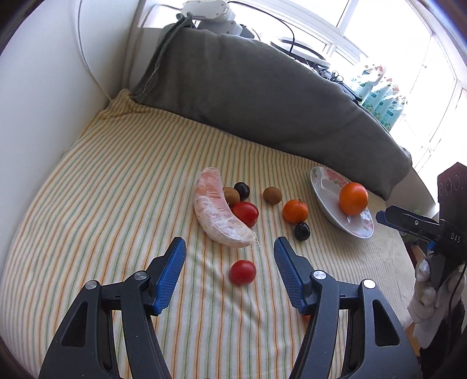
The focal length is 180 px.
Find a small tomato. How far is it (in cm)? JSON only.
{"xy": [242, 272], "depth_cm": 15.1}
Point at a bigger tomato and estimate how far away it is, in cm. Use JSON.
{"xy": [245, 213], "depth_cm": 20.2}
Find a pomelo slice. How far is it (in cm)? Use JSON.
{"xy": [217, 212], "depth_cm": 18.9}
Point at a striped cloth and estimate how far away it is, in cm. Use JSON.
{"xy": [116, 189], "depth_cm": 18.1}
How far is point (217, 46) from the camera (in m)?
0.231
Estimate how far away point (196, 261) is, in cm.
16.0
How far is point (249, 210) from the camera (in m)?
0.204
